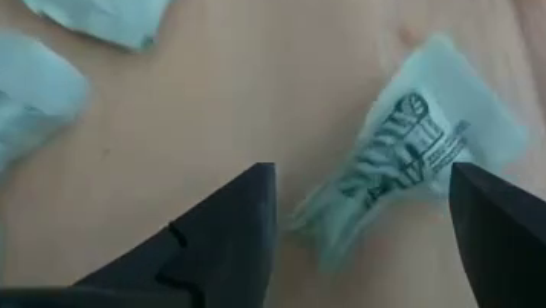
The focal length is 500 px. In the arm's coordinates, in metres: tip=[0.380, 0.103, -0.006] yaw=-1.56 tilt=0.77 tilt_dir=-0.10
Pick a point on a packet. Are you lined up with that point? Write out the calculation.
Packet: pixel (441, 123)
Where the gripper would land if lowered vertically: (375, 190)
Error right in the image ≈ 0.015 m
Error up in the image ≈ 0.016 m
Image right, in the arm's axes = (cos(yaw), sin(yaw)) = (cos(-1.56), sin(-1.56)) = (0.011, -1.000)
Image up, in the arm's axes = (-sin(yaw), cos(yaw)) = (1.000, 0.011)
Move = error right × image right + error up × image up = 0.015 × (0.011, -1.000) + 0.016 × (1.000, 0.011) = (0.016, -0.015) m
Goal = tip + move = (0.380, 0.103) + (0.016, -0.015) = (0.396, 0.088) m
Length of the move = √(0.016² + (-0.015)²) = 0.022 m
Lined up (within 0.02 m)? 0.022 ≥ 0.02, so no
